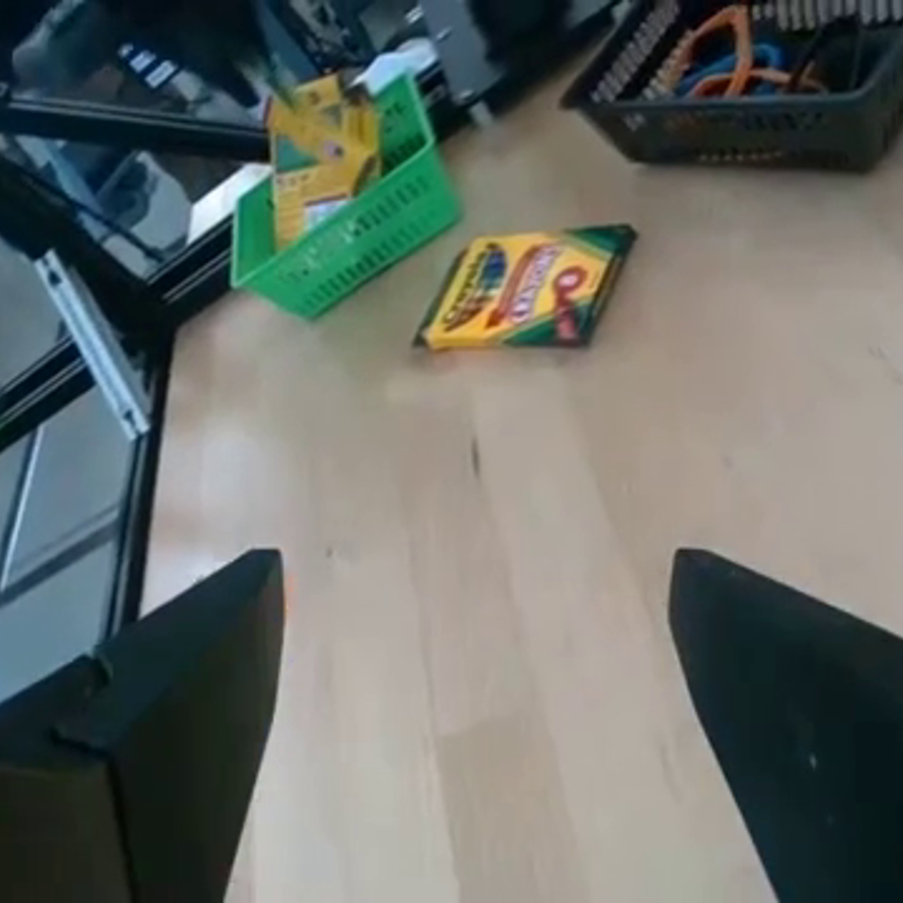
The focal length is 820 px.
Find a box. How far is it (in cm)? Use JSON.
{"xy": [327, 124], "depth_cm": 51.3}
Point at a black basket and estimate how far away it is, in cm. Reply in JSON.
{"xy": [778, 129], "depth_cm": 33.9}
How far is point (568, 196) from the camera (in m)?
0.45
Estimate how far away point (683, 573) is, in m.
0.10
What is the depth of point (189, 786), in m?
0.07
